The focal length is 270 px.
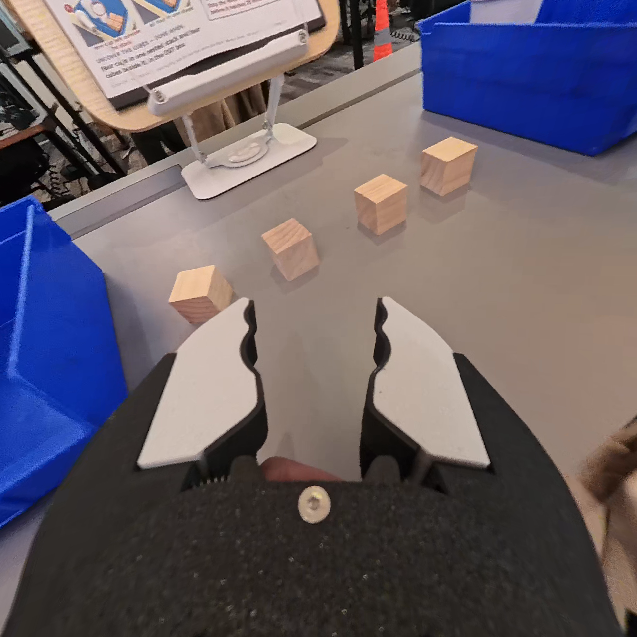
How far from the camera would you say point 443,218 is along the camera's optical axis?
282 mm

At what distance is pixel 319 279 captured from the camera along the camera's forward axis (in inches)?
10.62

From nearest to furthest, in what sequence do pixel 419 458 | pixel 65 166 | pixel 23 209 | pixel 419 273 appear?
pixel 419 458
pixel 419 273
pixel 23 209
pixel 65 166

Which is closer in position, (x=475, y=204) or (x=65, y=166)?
(x=475, y=204)

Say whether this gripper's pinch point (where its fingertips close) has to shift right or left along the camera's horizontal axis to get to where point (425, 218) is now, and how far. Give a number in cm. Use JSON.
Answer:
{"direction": "right", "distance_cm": 11.7}

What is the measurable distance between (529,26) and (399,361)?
40.0 centimetres

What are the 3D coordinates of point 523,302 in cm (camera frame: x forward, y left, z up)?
(20.9, -16.0, 1.3)

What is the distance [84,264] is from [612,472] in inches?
21.54

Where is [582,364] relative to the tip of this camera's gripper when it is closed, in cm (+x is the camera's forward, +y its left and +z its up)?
(3.1, -17.3, -3.9)

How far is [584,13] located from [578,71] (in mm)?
240

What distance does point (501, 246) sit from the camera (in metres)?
0.24

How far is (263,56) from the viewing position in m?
0.32

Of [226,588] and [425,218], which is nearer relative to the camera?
[226,588]

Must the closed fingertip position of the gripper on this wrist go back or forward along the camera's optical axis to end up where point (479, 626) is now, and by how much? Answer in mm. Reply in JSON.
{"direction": "back", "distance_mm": 107}

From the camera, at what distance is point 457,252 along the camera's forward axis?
0.25 m

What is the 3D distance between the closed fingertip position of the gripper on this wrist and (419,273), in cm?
14.4

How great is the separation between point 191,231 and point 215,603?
0.41m

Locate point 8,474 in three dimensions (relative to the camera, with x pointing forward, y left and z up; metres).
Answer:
(0.160, 0.185, -0.094)

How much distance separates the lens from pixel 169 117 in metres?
0.32

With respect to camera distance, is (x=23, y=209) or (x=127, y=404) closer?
(x=127, y=404)

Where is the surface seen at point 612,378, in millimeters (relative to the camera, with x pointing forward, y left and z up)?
(166, -183, -37)

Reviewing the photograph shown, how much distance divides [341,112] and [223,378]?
1.979 feet

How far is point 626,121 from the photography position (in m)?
0.25

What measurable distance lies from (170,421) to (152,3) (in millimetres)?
446

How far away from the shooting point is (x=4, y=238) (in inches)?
11.26

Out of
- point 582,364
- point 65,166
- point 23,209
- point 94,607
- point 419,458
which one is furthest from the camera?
point 65,166

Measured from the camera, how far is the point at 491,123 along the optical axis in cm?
35.7
